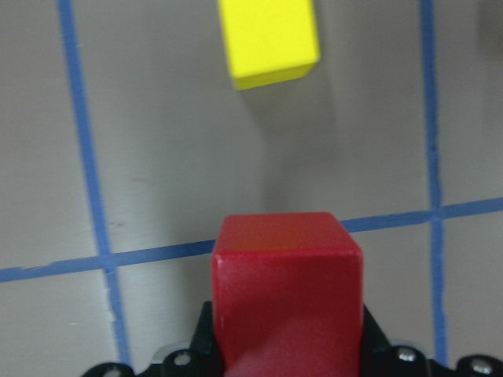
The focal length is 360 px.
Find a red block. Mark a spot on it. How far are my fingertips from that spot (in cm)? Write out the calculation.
Where the fingertips would meet: at (281, 320), depth ≈ 16.0 cm
Red block: at (287, 271), depth ≈ 11.6 cm
Ahead = object depth - fingertip depth = 11.6 - 16.0 = -4.4 cm
Right of the fingertips ≈ -0.2 cm
Down from the fingertips ≈ -3.2 cm
Distance = √(ahead² + right² + down²) = √((-4.4)² + (-0.2)² + (-3.2)²) = 5.4 cm
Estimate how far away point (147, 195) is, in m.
0.26
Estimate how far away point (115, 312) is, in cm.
26.9
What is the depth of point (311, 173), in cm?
25.7
